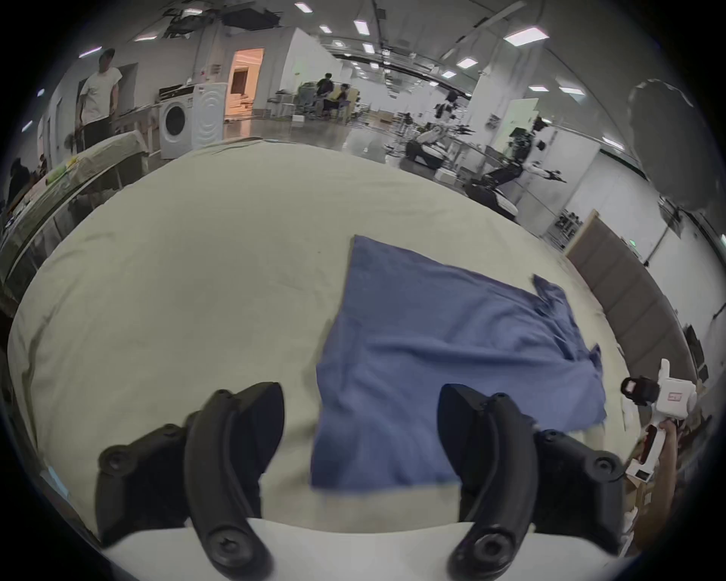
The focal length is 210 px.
the point at 364,161 range from camera	75.1cm.
depth reading for the point at 508,362	25.3cm.
depth reading for the point at 484,249	49.7cm.
the point at 526,235 distance from viewpoint	83.9cm.
far object the point at 471,431 vs the point at 467,221	The point at 467,221.
